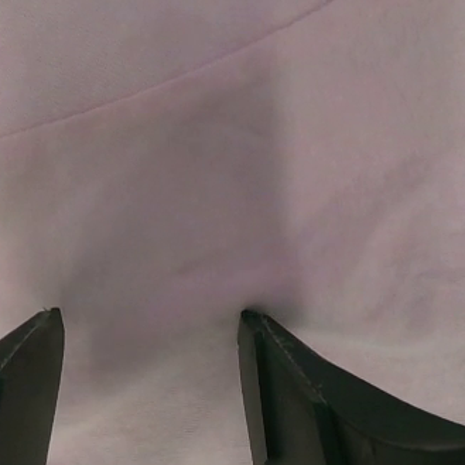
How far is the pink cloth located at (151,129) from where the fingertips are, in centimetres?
approximately 5.2 cm

